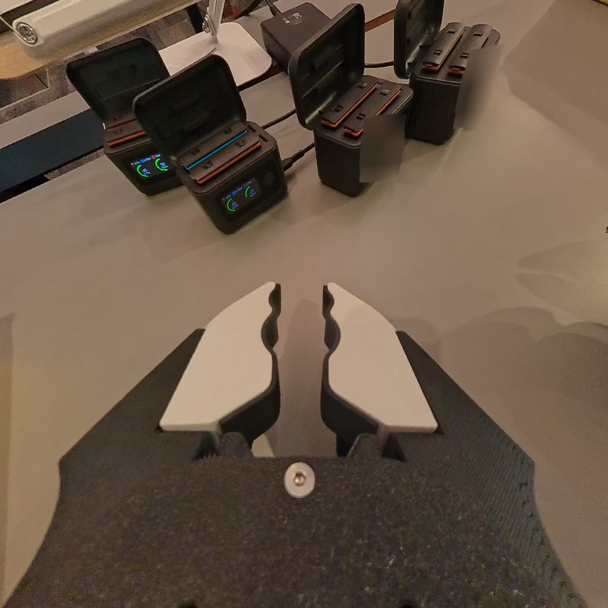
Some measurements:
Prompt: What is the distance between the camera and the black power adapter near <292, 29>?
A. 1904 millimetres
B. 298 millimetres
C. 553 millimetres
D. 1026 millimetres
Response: B.

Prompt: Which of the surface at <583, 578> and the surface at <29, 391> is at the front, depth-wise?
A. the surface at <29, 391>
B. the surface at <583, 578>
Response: B.

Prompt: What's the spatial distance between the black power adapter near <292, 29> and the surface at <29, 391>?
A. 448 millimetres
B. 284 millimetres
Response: A.

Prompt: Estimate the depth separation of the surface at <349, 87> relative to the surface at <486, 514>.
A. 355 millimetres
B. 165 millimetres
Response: B.

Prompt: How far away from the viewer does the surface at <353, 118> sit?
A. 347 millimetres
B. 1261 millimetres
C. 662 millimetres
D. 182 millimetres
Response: D.

